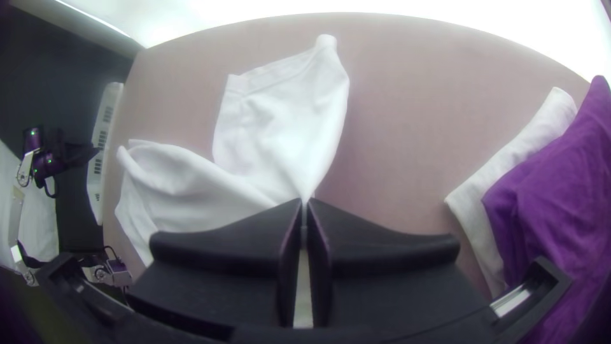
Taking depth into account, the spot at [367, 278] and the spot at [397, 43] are 25 centimeters apart.
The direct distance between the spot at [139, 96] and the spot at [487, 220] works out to 71 centimeters.
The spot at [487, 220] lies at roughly 13 centimeters from the camera.
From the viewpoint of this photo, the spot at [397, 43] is 22 centimeters away.
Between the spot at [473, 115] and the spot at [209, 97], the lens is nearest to the spot at [473, 115].
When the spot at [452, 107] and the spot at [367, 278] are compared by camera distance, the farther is the spot at [452, 107].
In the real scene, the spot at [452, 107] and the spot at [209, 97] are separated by 33 centimeters, point to point.
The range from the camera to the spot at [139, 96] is 45 centimeters.
